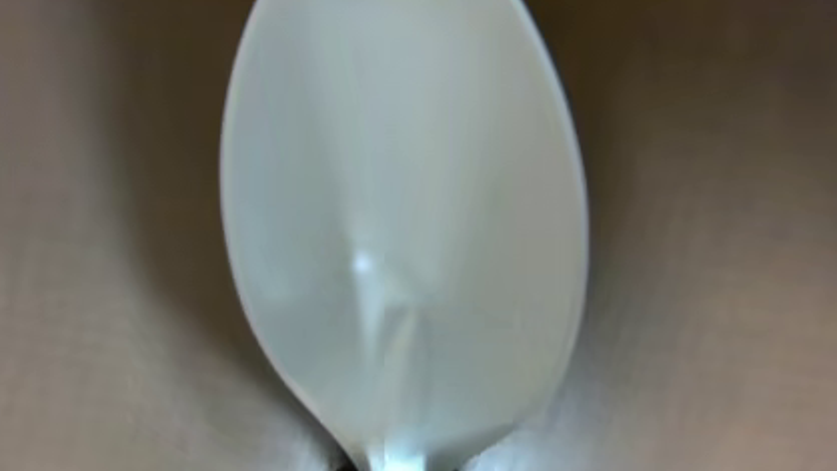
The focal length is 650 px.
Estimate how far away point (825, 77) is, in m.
0.069
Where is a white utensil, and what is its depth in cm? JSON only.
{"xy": [405, 181], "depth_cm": 6.9}
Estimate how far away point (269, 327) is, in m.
0.079
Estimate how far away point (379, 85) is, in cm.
6.5
